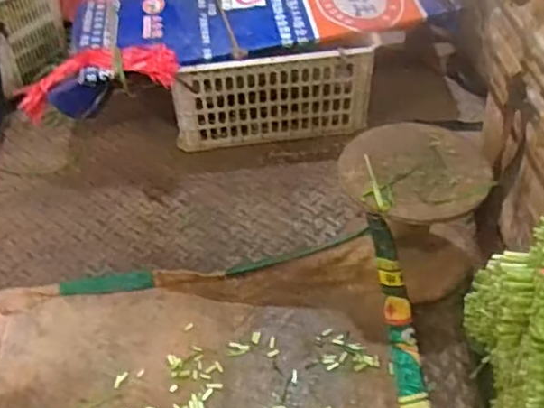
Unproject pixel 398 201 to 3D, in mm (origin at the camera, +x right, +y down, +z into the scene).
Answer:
(196, -4, 953)

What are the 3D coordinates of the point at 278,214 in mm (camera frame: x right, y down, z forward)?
(13, 21, 1240)

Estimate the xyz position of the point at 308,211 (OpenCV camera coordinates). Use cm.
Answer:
(7.3, 1.6, 124.6)

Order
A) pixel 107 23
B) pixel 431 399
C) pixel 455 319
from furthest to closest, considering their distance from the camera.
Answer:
1. pixel 107 23
2. pixel 455 319
3. pixel 431 399

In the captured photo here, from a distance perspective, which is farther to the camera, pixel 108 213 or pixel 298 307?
pixel 108 213

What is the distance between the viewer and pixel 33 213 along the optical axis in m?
1.273

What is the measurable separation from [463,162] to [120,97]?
799 mm

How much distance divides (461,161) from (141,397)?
0.642 m

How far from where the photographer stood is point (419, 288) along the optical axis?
1.092 metres

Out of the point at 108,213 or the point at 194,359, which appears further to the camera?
the point at 108,213

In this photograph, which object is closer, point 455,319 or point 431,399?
point 431,399

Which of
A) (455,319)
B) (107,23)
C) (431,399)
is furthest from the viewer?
(107,23)

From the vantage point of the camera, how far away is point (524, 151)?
3.082 ft

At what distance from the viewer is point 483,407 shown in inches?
36.72

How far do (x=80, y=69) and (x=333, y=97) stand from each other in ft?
1.778

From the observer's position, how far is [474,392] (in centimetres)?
95.0

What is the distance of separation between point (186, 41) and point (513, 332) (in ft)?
2.839

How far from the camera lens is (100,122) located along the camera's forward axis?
56.81 inches

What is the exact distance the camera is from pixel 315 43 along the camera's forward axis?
1.295 metres

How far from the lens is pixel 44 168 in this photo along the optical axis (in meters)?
1.385

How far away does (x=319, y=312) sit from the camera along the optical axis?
1.059 meters

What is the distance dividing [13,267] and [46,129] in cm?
43.2

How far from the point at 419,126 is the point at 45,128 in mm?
892
